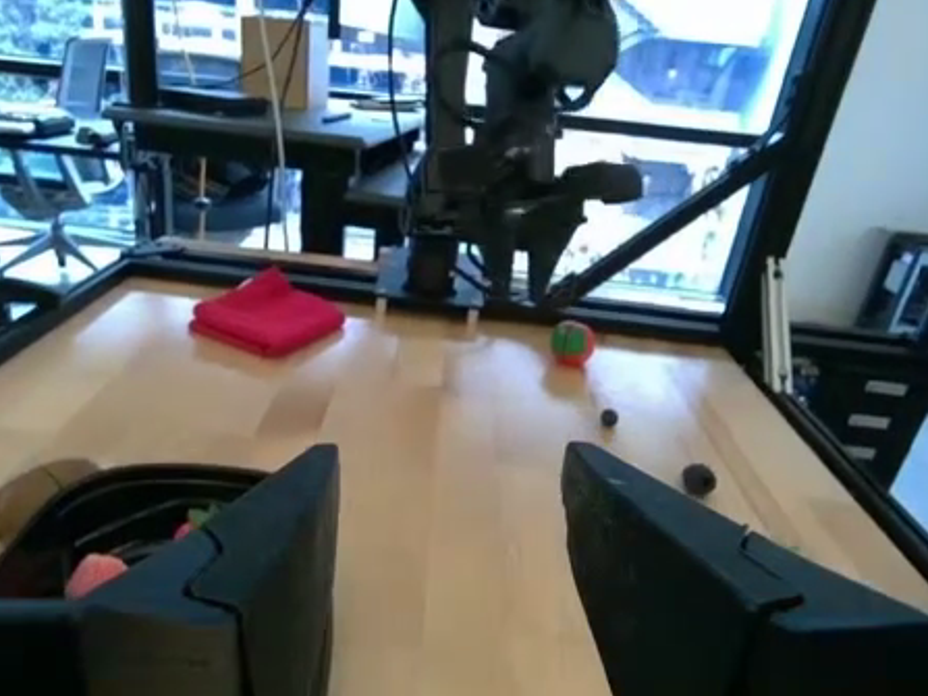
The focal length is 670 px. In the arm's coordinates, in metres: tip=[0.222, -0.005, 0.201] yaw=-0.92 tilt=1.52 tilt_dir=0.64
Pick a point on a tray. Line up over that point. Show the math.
Tray: at (98, 543)
Going straight down, the gripper lands: below the picture
Error right in the picture ≈ -0.153 m
Error up in the picture ≈ 0.210 m
Picture right, in the arm's axes = (cos(yaw), sin(yaw)) = (cos(-0.92), sin(-0.92)) = (0.606, -0.796)
Picture up, in the arm's axes = (-sin(yaw), cos(yaw)) = (0.796, 0.606)
Move = error right × picture right + error up × picture up = -0.153 × (0.606, -0.796) + 0.210 × (0.796, 0.606) = (0.074, 0.249) m
New position = tip + move = (0.222, -0.005) + (0.074, 0.249) = (0.296, 0.244) m
Length of the move = √(0.074² + 0.249²) = 0.260 m
Lined up already (within 0.02 m)? 0.260 ≥ 0.02, so no
